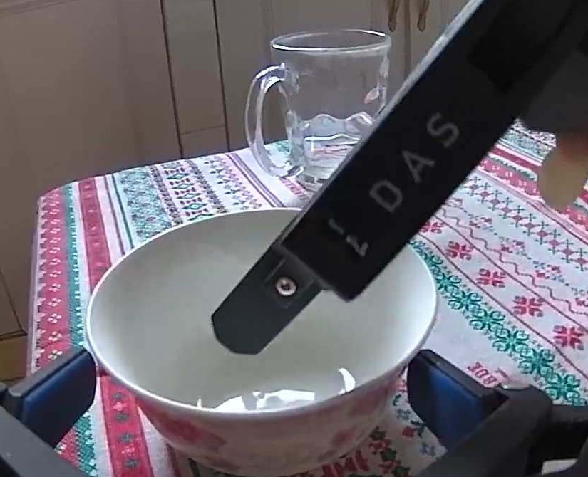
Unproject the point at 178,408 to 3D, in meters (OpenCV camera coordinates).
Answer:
(-0.027, 0.040, 0.119)

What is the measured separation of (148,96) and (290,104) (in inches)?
22.82

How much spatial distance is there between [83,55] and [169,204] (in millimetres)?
555

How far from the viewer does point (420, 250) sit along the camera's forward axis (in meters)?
0.279

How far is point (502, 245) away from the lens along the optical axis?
0.282 metres

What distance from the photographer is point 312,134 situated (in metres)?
0.334

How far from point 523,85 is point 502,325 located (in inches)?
6.56

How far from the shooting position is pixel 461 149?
8.4 cm

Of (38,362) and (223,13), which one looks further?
(223,13)

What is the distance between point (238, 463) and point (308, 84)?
0.236 metres

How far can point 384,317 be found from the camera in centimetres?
17.6

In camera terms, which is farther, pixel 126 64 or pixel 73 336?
pixel 126 64

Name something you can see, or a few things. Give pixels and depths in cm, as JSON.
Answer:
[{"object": "patterned tablecloth", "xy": [579, 264], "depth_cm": 26.0}, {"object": "white bowl", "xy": [187, 320], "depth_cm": 19.0}]

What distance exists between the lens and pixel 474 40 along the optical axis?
8.1 centimetres

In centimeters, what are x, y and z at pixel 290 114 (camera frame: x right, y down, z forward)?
(-0.2, -8.0, 33.5)

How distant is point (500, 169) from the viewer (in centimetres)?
37.4

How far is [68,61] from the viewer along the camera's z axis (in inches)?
29.79

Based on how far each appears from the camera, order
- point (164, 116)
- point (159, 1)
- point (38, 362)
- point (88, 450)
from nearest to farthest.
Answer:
1. point (88, 450)
2. point (38, 362)
3. point (159, 1)
4. point (164, 116)
